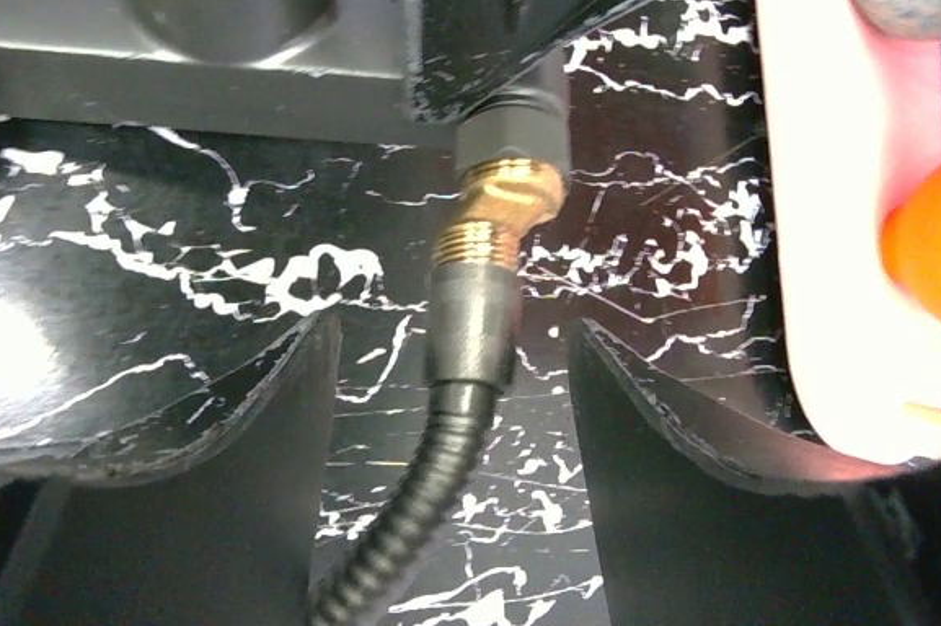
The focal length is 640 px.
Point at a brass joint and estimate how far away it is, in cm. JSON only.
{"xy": [511, 194], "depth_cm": 14.4}
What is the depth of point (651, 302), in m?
0.323
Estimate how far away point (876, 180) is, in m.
0.381
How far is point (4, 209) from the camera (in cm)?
18.8
